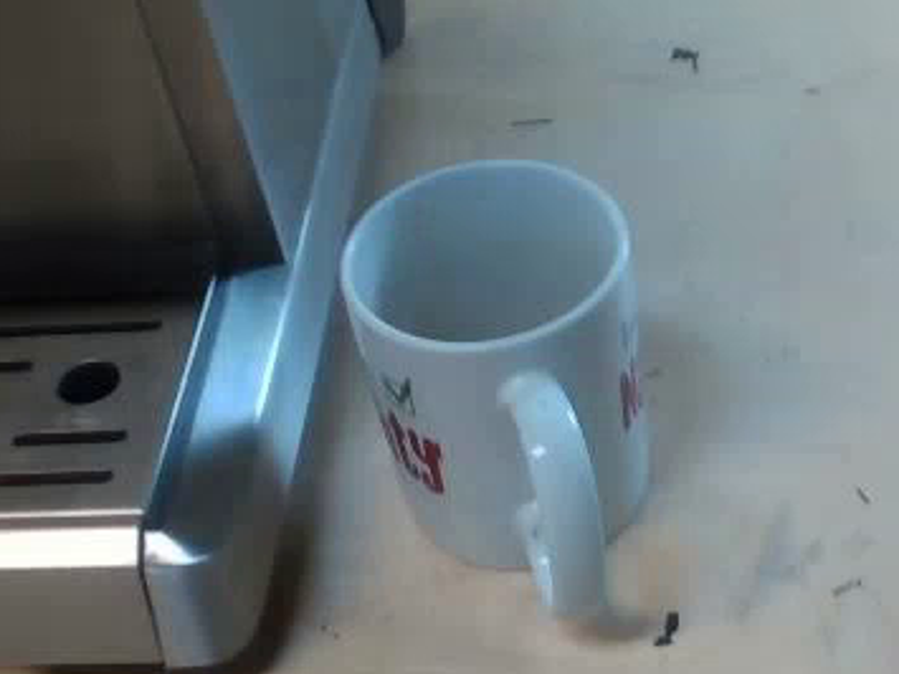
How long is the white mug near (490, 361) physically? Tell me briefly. Somewhere around 121 millimetres.
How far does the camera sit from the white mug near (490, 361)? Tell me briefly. 411 millimetres or so.
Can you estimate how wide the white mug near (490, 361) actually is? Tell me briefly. Looks like 78 millimetres.
